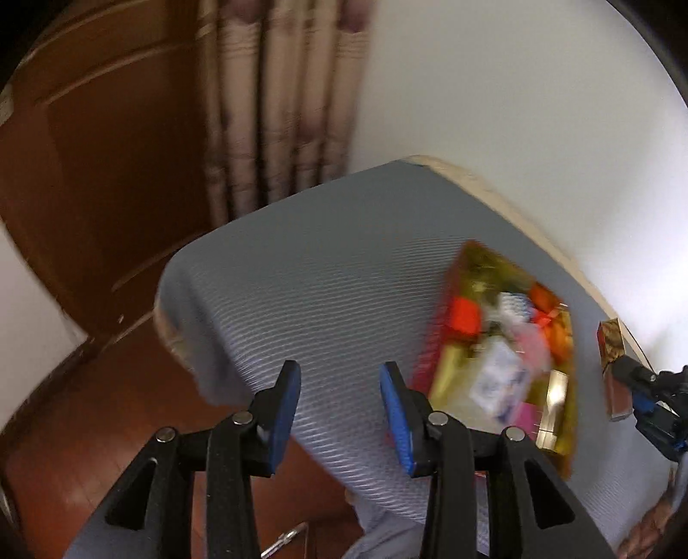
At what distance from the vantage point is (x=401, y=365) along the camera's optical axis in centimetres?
23.0

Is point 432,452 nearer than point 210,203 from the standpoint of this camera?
Yes

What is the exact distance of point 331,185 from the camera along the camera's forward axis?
0.394 m

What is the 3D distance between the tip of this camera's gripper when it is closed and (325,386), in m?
0.089

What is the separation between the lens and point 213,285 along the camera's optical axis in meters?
0.250

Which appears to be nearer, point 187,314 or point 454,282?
point 454,282

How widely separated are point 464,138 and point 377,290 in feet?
1.600

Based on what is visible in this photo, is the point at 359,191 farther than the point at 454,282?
Yes

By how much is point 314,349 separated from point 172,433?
16.5 cm

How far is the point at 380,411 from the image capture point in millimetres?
201

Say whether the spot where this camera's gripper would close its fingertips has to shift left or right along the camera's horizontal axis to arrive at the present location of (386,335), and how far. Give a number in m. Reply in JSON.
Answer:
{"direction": "right", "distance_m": 0.044}

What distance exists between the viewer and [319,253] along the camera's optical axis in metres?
0.297

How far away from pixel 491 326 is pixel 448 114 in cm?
53.1

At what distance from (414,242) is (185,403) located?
0.734 metres

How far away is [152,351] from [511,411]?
928 millimetres

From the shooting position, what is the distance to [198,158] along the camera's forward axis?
22.60 inches

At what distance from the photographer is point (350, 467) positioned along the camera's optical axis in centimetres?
17.2

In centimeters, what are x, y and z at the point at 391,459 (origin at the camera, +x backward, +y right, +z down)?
(-17.8, 4.0, 13.0)

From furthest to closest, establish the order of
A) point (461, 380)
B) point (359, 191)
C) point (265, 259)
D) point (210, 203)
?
point (210, 203) → point (359, 191) → point (265, 259) → point (461, 380)

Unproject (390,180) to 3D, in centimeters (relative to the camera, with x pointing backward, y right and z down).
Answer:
(-44.0, 8.9, -20.4)

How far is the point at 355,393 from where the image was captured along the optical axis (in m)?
0.209

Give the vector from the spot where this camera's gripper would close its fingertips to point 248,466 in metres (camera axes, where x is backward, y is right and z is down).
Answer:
(0.067, -0.027, 0.016)

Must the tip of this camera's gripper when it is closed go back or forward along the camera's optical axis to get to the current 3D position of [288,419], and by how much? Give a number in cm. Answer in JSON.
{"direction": "back", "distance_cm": 4.3}

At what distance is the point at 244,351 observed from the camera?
0.721 feet

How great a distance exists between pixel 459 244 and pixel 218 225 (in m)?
0.617

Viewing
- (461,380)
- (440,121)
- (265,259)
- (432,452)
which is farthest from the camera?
(440,121)

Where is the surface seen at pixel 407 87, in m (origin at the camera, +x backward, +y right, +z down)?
(-0.499, 0.168, -0.518)
